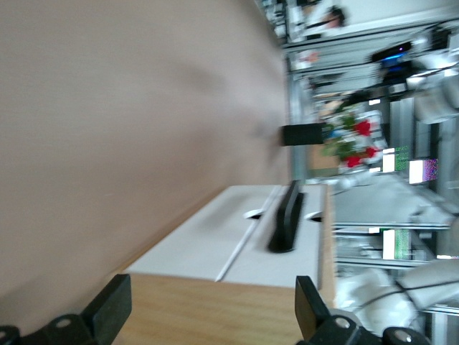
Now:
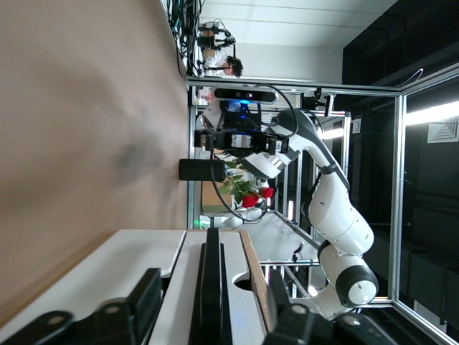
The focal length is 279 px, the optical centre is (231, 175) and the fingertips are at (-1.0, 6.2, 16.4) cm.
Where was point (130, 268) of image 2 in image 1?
[235, 209]
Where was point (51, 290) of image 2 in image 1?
[188, 220]
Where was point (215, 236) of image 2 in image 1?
[293, 184]
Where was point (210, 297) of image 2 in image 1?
[280, 220]
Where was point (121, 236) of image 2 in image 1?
[231, 190]
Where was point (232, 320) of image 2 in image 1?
[298, 236]
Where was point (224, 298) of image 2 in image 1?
[294, 223]
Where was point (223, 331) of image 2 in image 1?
[289, 240]
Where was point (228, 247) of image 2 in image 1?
[310, 196]
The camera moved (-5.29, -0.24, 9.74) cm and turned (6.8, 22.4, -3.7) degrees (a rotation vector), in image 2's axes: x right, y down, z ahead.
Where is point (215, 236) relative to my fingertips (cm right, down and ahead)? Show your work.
Match in image 1: (293, 184)
Lens distortion: small
Without the rotation = (293, 184) rotated by (-6.8, -22.4, 3.7) degrees = (181, 218)
Parallax in x = 181 - 215 = -34 px
Pixels from centre = 181 - 231 = -50 px
Depth = (focal length * move right - pixels from centre * move ahead) / parallax = (279 * (-5.29) - (-50) * 9.74) / (-34) = (-1475.91 - (-487)) / (-34) = -988.91 / (-34) = 29.1 cm
Right of the camera = (x - centre x) * depth / focal length = (215 - 231) * 29.1 / 279 = -1.7 cm
Down from the camera = (y - centre y) * depth / focal length = (236 - 175) * 29.1 / 279 = 6.4 cm
From the fingertips = (right, down, depth) - fingertips = (-1.7, 6.4, 29.1) - (-1.0, 6.2, 16.4) = (-0.7, 0.2, 12.7) cm
Is that point where the fingertips would close? no
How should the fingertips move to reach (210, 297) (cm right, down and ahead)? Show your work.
Match in image 1: (280, 220)
Lens distortion: small
Without the rotation = (280, 220) rotated by (-6.8, -22.4, 3.7) degrees = (165, 255)
Parallax in x = 165 - 210 = -45 px
Pixels from centre = 165 - 231 = -66 px
Depth = (focal length * move right - pixels from centre * move ahead) / parallax = (279 * (-5.29) - (-66) * 9.74) / (-45) = (-1475.91 - (-642.84)) / (-45) = -833.07 / (-45) = 18.5 cm
Right of the camera = (x - centre x) * depth / focal length = (210 - 231) * 18.5 / 279 = -1.4 cm
Down from the camera = (y - centre y) * depth / focal length = (297 - 175) * 18.5 / 279 = 8.1 cm
From the fingertips = (right, down, depth) - fingertips = (-1.4, 8.1, 18.5) - (-1.0, 6.2, 16.4) = (-0.4, 1.9, 2.1) cm
Is that point where the fingertips would close? no
